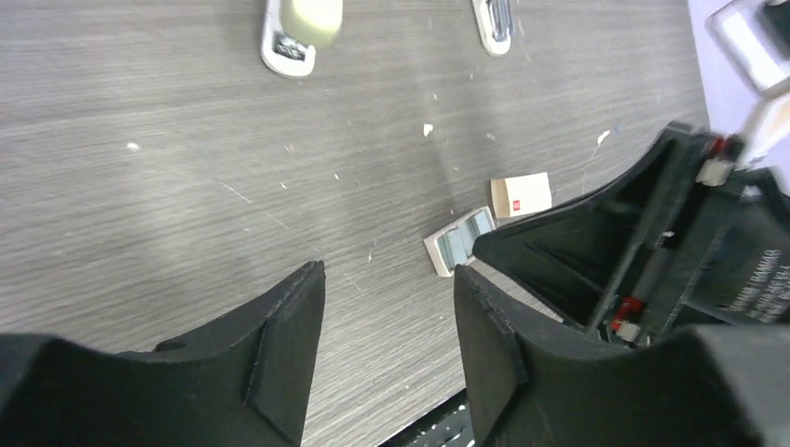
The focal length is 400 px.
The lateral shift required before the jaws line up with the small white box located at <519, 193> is 10.0 cm right.
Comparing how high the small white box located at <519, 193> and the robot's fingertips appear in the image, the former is higher.
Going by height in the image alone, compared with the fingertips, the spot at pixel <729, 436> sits lower.
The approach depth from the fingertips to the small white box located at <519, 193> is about 14.0 cm.
